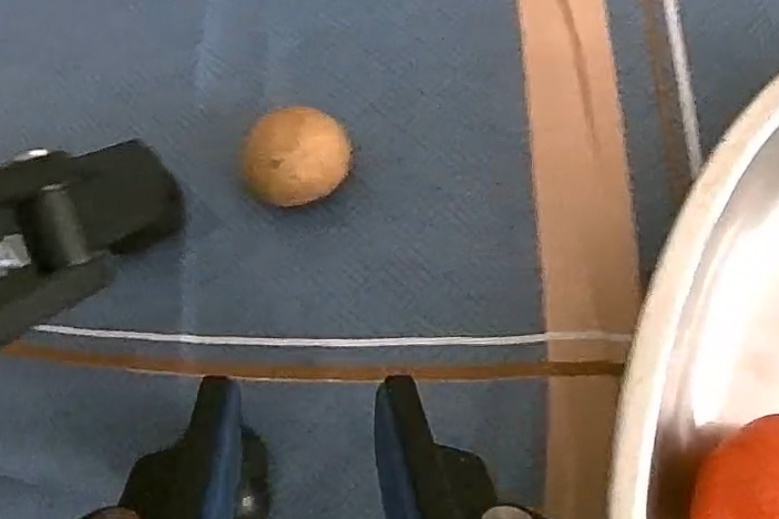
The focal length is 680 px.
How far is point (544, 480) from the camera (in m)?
0.138
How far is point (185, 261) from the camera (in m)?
0.175
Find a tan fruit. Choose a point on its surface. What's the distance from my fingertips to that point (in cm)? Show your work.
Where the fingertips would meet: at (306, 408), depth ≈ 12.9 cm
Tan fruit: at (296, 156), depth ≈ 15.8 cm
Forward = object depth - fingertip depth = 15.8 - 12.9 = 2.9 cm
Right of the fingertips ≈ -0.2 cm
Down from the fingertips ≈ -5.1 cm
Straight-line distance = sqrt(forward^2 + right^2 + down^2) = sqrt(2.9^2 + (-0.2)^2 + (-5.1)^2) = 5.9 cm
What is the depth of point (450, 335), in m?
0.154
